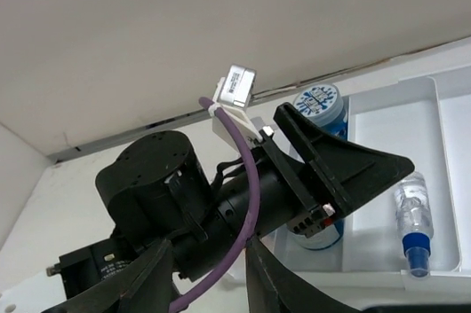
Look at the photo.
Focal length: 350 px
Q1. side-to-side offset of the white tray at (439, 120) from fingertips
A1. Estimate: 0.275 metres to the right.

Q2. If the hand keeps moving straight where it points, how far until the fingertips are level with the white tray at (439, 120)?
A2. About 0.269 metres, forward only.

